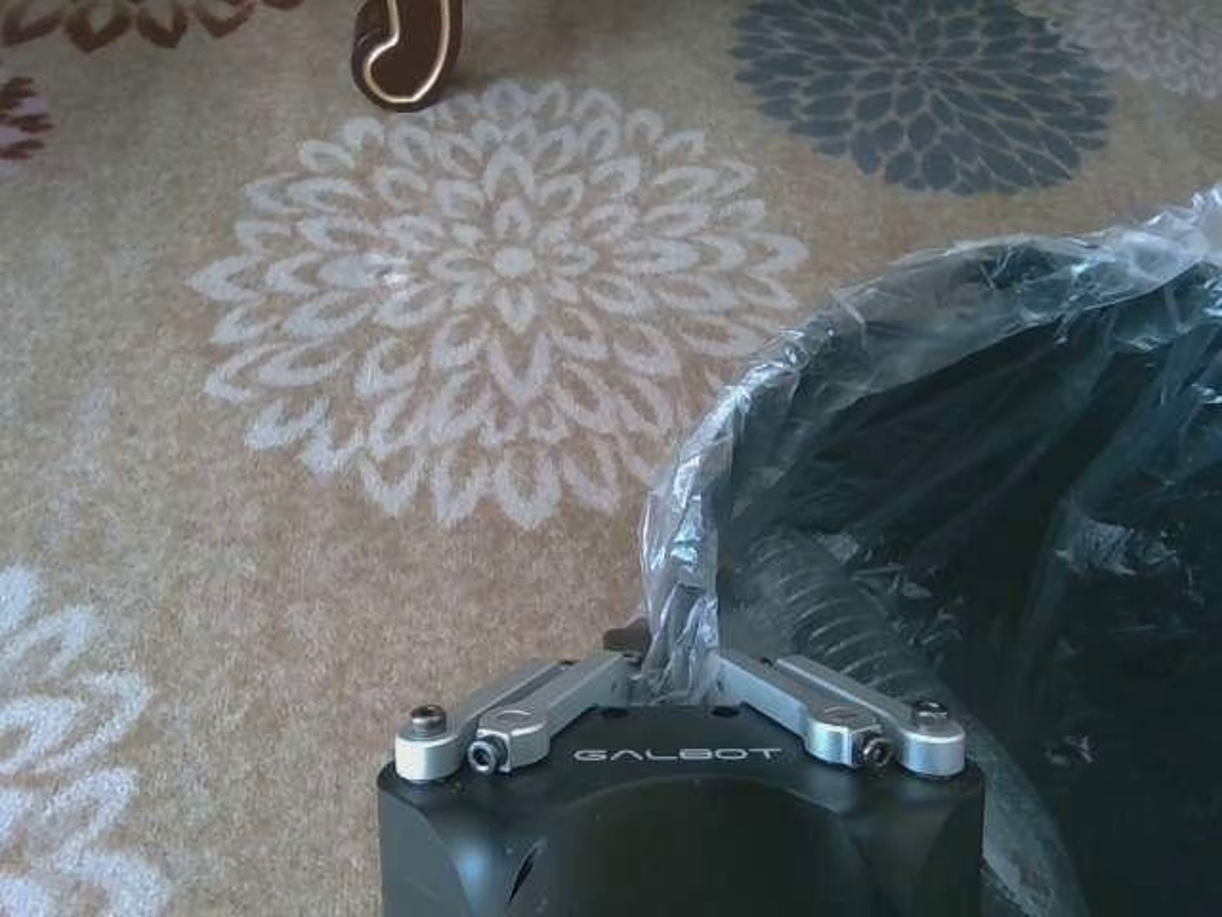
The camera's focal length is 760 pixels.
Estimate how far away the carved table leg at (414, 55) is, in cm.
62.0
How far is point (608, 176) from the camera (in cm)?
62.7
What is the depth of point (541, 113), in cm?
66.2
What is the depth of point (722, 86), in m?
0.70
